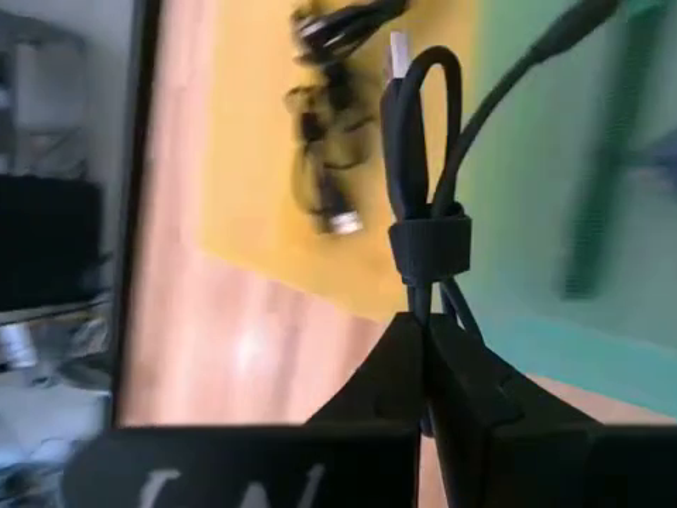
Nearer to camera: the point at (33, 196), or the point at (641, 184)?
The point at (641, 184)
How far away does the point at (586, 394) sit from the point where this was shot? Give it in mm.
230 mm
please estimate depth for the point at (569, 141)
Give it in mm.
228 mm
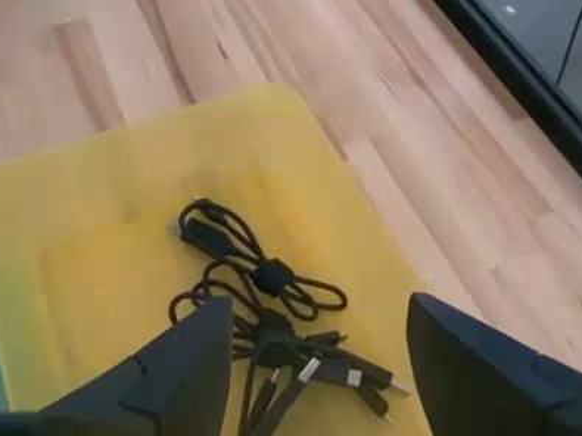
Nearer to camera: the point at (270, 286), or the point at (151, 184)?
The point at (270, 286)
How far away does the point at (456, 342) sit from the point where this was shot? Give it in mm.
82 mm
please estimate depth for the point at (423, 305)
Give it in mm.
99 mm
